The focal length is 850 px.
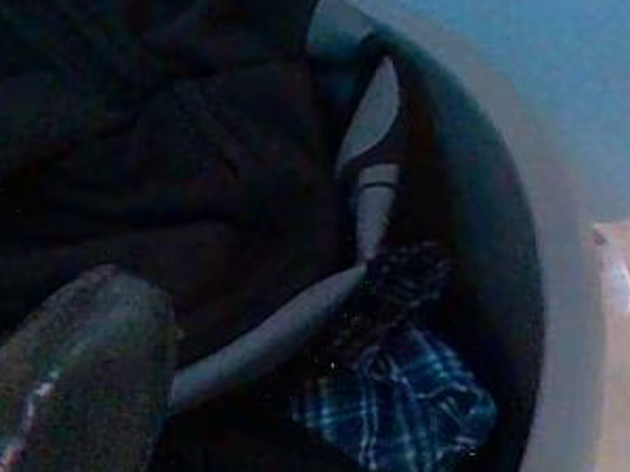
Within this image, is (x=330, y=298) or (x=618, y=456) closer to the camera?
(x=330, y=298)

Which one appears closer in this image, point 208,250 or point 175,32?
point 208,250

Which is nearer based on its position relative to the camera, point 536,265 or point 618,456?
point 536,265

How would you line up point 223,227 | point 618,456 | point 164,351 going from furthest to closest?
point 618,456
point 223,227
point 164,351

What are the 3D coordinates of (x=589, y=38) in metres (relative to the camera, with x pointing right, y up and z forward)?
(0.103, 0.074, 0.315)

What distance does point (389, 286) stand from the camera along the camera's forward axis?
11.14 inches

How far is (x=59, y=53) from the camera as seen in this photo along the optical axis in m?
0.287

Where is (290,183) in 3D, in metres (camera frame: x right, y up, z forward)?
(-0.007, 0.015, 0.251)

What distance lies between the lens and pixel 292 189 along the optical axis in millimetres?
250

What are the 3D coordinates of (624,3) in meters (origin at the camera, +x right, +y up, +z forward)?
(0.111, 0.083, 0.301)

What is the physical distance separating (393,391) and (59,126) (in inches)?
5.23

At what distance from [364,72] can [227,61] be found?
0.150 feet

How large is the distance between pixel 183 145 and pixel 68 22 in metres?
0.064

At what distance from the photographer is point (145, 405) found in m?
0.093

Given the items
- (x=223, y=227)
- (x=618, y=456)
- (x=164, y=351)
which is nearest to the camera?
(x=164, y=351)

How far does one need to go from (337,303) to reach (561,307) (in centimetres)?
6.2

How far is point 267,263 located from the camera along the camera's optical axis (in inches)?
9.27

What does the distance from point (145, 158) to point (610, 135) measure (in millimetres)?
185

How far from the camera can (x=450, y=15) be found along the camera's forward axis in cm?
33.1

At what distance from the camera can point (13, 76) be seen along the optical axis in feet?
0.928

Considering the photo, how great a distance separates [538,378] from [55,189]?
15.9cm

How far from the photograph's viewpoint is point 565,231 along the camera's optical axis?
211 millimetres

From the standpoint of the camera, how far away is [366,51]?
27.5 cm
